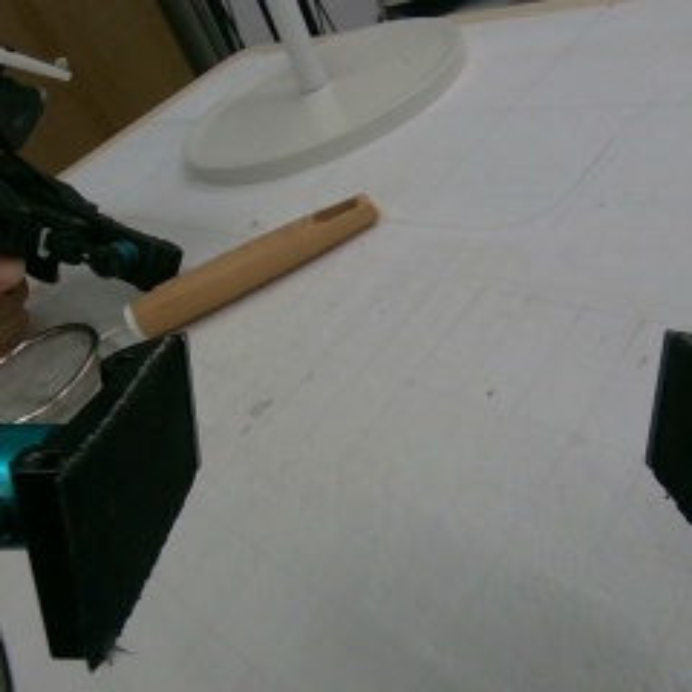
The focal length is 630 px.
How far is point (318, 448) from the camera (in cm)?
20.0
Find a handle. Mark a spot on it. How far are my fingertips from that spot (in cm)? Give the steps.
Where the fingertips would meet: pixel (406, 382), depth ≈ 11.2 cm
Handle: pixel (249, 266), depth ≈ 27.8 cm
Ahead = object depth - fingertip depth = 27.8 - 11.2 = 16.6 cm
Right of the fingertips ≈ -5.6 cm
Down from the fingertips ≈ -4.1 cm
Total distance = √(ahead² + right² + down²) = √(16.6² + (-5.6)² + (-4.1)²) = 18.0 cm
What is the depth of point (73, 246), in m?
0.274
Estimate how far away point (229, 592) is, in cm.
17.2
